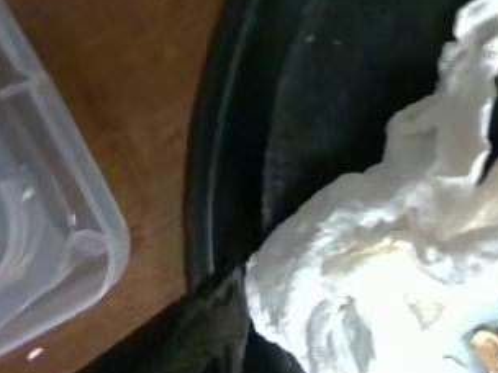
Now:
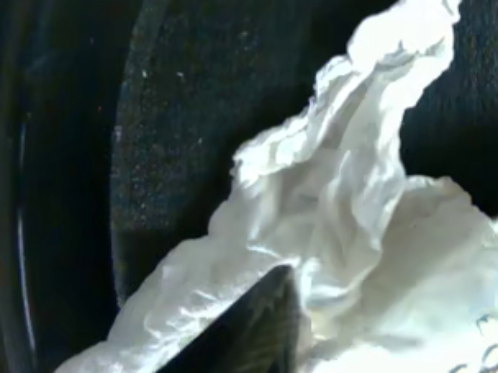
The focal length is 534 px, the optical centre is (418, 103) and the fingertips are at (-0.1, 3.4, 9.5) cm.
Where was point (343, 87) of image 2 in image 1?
[456, 63]
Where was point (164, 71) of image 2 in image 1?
[325, 39]
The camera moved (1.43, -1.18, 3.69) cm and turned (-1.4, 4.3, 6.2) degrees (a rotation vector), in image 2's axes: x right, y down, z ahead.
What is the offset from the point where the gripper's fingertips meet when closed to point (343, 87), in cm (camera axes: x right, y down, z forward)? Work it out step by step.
Match in image 1: (456, 63)
Lens distortion: small
Corrected for the turn = (456, 63) rotated by (1.4, -4.3, -6.2) degrees = (411, 48)
Disparity in x = 411 - 343 = 68 px
Pixels from centre = 411 - 418 = -7 px
Depth = (focal length * move right - pixels from centre * move ahead) / disparity = (534 * 1.43 - (-7) * 3.69) / 68 = (763.62 - (-25.83)) / 68 = 789.45 / 68 = 11.6 cm
Right of the camera = (x - centre x) * depth / focal length = (343 - 418) * 11.6 / 534 = -1.6 cm
Down from the camera = (y - centre y) * depth / focal length = (87 - 103) * 11.6 / 534 = -0.3 cm
Offset = (right, down, depth) - fingertips = (-1.6, -0.3, 11.6) - (-0.1, 3.4, 9.5) = (-1.5, -3.7, 2.1) cm
Would closing now pinch that exact spot? no
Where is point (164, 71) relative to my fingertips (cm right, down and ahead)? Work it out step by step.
Match in image 1: (325, 39)
Lens distortion: small
Corrected for the turn = (325, 39) rotated by (1.4, -4.3, -6.2) degrees = (276, 37)
Disparity in x = 276 - 164 = 112 px
Pixels from centre = 276 - 418 = -142 px
Depth = (focal length * move right - pixels from centre * move ahead) / disparity = (534 * 1.43 - (-142) * 3.69) / 112 = (763.62 - (-523.98)) / 112 = 1287.6 / 112 = 11.5 cm
Right of the camera = (x - centre x) * depth / focal length = (164 - 418) * 11.5 / 534 = -5.5 cm
Down from the camera = (y - centre y) * depth / focal length = (71 - 103) * 11.5 / 534 = -0.7 cm
Offset = (right, down, depth) - fingertips = (-5.5, -0.7, 11.5) - (-0.1, 3.4, 9.5) = (-5.4, -4.1, 2.0) cm
Would closing now pinch that exact spot? no
